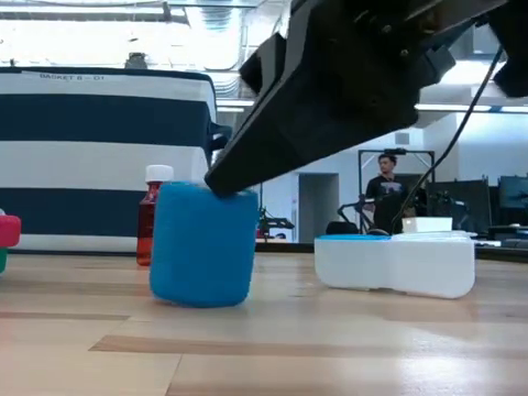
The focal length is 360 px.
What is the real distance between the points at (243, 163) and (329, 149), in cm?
3.5
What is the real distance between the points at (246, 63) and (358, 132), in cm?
10.2
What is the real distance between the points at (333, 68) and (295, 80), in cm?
1.7
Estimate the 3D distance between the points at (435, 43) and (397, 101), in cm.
4.0
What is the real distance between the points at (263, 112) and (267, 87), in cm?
3.1
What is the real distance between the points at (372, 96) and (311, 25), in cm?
3.5
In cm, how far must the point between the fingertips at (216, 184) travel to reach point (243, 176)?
1.3
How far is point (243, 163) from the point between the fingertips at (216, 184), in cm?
1.6
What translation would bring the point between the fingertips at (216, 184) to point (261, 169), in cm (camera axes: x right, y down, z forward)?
1.9, -0.6, -0.6
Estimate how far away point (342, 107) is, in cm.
14.8
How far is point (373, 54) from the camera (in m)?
0.128
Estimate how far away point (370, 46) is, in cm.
12.7
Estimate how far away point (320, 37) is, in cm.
13.3
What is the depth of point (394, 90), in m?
0.129
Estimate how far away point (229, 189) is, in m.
0.151
